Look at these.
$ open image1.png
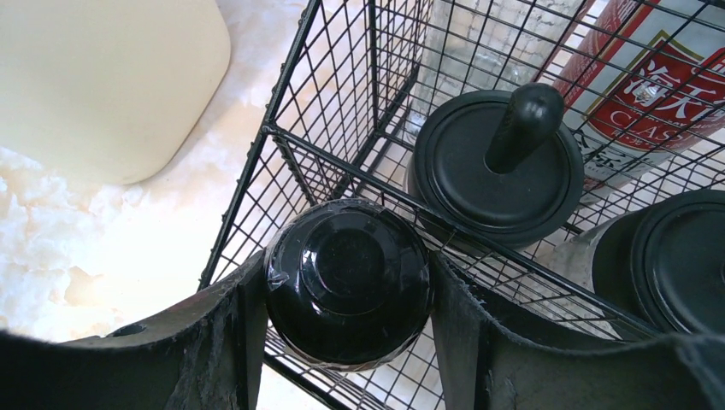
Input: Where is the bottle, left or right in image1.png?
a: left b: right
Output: b: right
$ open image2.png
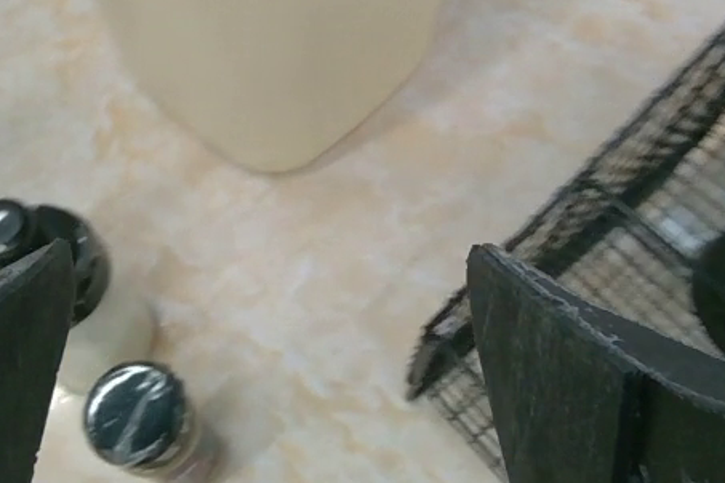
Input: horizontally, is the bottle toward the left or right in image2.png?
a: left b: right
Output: a: left
